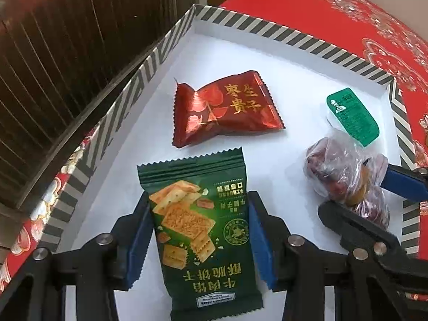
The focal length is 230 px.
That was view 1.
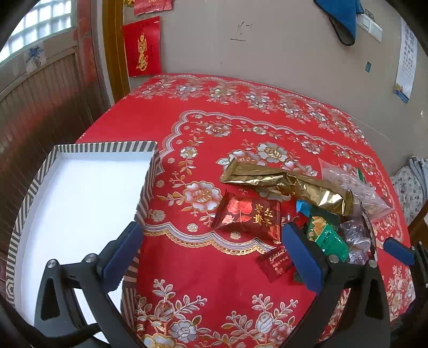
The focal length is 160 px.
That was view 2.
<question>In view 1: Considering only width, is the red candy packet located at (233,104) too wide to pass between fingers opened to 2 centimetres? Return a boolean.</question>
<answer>true</answer>
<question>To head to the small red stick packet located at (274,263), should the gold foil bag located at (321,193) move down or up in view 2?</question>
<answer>down</answer>
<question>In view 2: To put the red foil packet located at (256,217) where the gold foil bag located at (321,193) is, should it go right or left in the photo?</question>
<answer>right</answer>
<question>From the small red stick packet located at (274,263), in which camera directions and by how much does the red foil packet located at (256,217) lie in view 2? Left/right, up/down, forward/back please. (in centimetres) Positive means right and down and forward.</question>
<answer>[-2.0, -5.1, +1.8]</answer>
